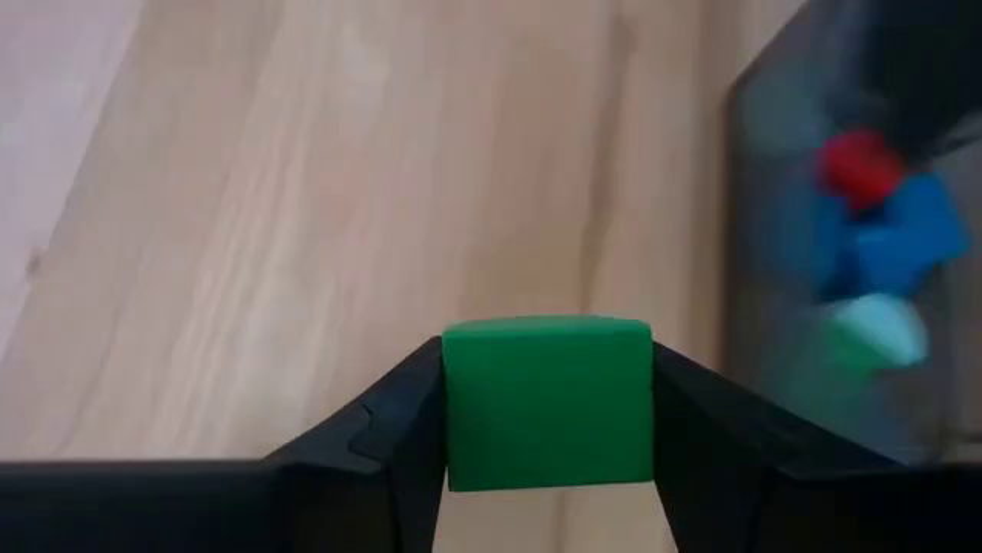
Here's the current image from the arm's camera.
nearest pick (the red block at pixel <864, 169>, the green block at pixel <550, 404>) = green block
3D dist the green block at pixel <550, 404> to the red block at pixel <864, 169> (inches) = 7.7
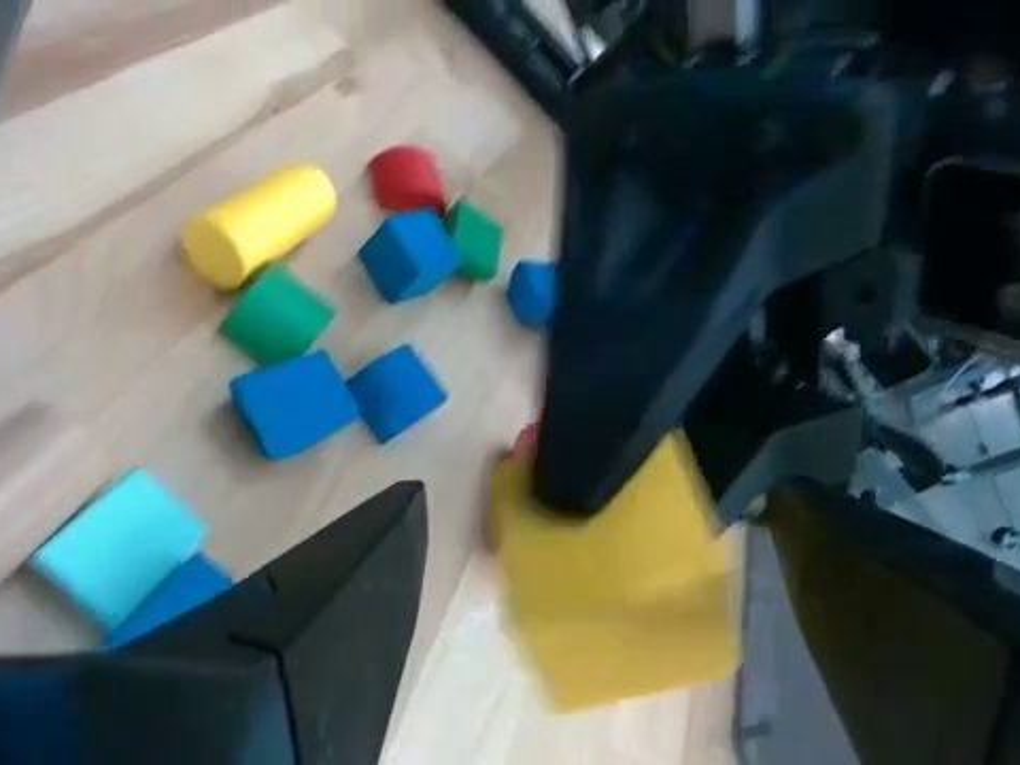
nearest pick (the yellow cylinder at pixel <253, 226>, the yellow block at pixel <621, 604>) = yellow block
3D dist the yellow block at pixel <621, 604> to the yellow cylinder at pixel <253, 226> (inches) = 8.6
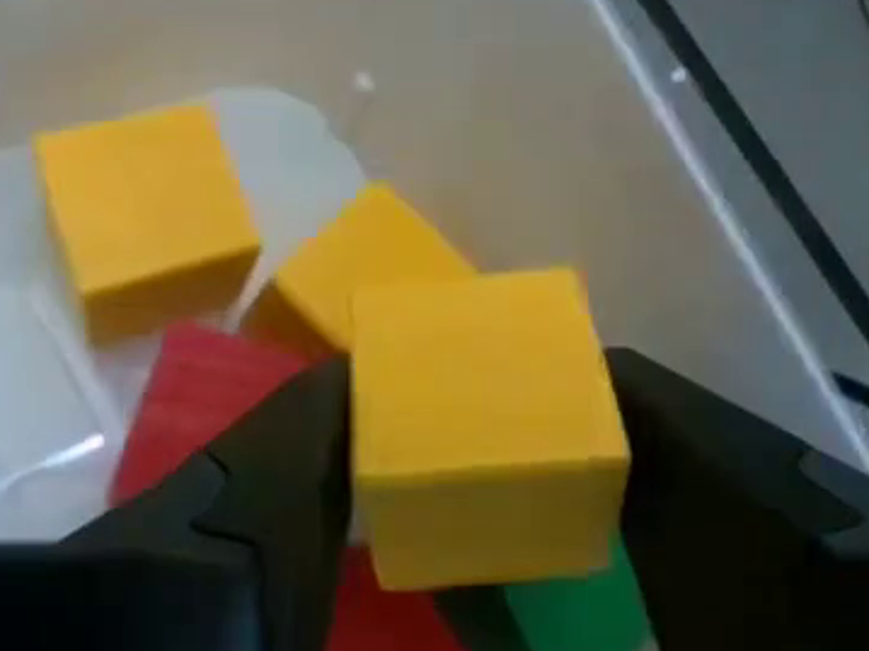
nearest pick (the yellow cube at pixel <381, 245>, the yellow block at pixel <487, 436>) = yellow block
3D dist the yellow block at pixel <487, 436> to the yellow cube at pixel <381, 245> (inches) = 2.4
